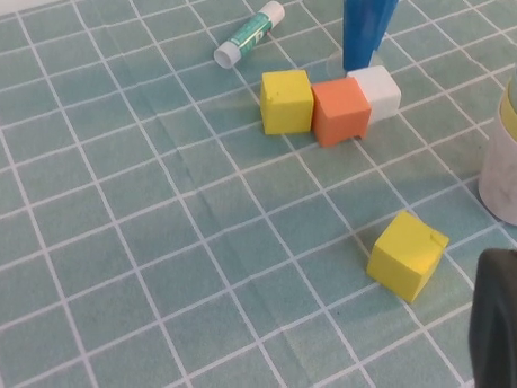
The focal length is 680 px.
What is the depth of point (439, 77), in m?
0.590
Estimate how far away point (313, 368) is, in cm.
41.3
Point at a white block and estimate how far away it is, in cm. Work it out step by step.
Position in the image: (377, 86)
Edge pixels: (366, 67), (389, 116)
Size in the image = sqrt((389 - 366)**2 + (116 - 67)**2) = 54 px
Real size ~ 4.3 cm
Distance = focal length * real size / size in the image = 680 * 4.3 / 54 = 54.1 cm
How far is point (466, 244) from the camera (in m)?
0.477
